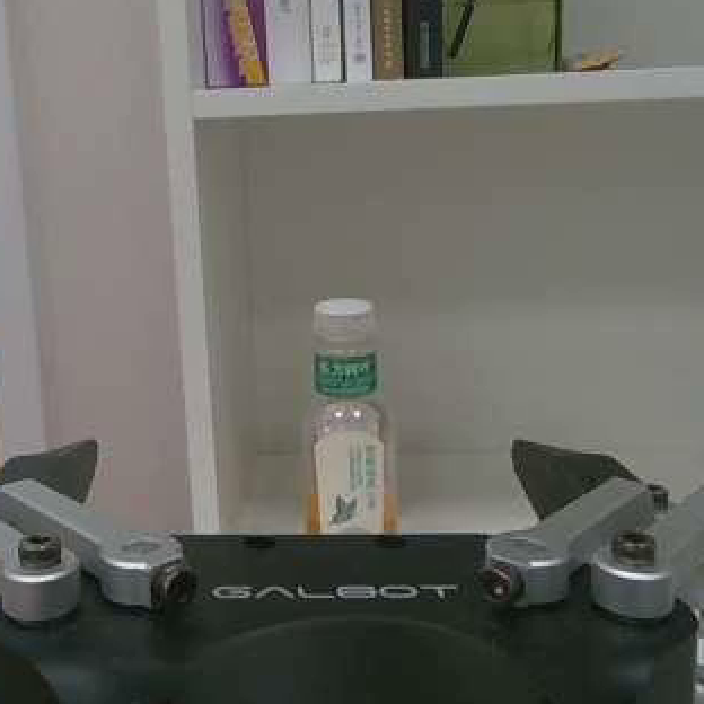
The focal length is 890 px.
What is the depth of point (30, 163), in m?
0.840
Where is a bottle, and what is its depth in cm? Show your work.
Pixel: (350, 432)
Edges: (310, 417), (385, 414)
Apparent size = sqrt((385 - 310)**2 + (417 - 414)**2) = 75 px
Real size ~ 4.8 cm
Depth = focal length * real size / apparent size = 890 * 4.8 / 75 = 57.0 cm
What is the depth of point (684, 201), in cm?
77.4
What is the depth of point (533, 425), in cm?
82.2
